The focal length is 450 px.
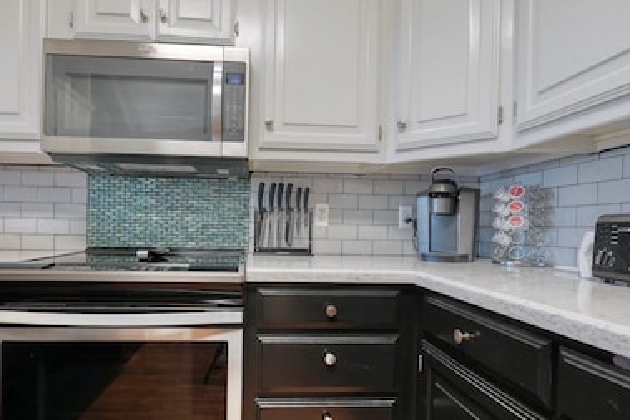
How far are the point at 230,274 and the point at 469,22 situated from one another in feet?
3.87

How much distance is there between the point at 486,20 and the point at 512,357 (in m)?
1.14

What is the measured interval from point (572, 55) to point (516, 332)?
2.52 feet

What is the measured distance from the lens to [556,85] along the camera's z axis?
1.33 m

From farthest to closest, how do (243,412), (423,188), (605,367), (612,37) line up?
1. (423,188)
2. (243,412)
3. (612,37)
4. (605,367)

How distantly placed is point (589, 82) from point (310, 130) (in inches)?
35.7

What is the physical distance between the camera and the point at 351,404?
145 centimetres

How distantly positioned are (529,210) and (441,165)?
0.43 m

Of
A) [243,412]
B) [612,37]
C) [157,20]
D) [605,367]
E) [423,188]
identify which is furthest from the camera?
[423,188]

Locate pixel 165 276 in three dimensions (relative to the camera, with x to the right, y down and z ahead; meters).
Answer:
(-0.46, 0.20, 1.31)

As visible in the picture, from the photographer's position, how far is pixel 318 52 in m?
1.78

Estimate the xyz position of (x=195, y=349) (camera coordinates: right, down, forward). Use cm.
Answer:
(-37, 43, 132)

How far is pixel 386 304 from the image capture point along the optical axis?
148 cm

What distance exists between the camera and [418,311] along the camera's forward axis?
148 cm

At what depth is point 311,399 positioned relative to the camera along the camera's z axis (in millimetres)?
1434

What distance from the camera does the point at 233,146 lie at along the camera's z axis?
63.0 inches

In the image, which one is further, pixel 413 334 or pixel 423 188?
pixel 423 188

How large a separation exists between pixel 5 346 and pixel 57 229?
0.77m

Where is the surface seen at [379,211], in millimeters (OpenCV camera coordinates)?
(290, 13, 2141)

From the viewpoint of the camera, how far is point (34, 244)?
1864 mm

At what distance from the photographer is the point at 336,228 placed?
2097 mm

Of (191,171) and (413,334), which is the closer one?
(413,334)

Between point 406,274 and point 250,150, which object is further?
point 250,150
